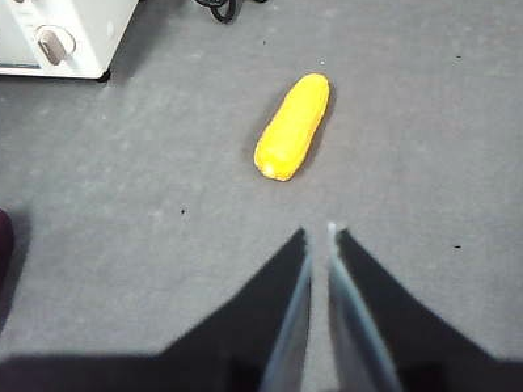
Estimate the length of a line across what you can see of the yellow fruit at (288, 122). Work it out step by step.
True size: about 4.5 cm
Endpoints: (273, 114), (314, 137)
Apparent size = sqrt((314 - 273)^2 + (137 - 114)^2) = 47 px
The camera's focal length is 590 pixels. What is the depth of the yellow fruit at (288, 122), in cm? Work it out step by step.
Distance from the camera = focal length * true size / apparent size = 590 * 4.5 / 47 = 56.5 cm
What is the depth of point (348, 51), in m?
0.672
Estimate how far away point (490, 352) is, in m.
0.455
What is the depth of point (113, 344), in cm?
46.1
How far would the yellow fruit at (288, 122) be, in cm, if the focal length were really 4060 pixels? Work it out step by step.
Distance from the camera = focal length * true size / apparent size = 4060 * 4.5 / 47 = 388.7 cm
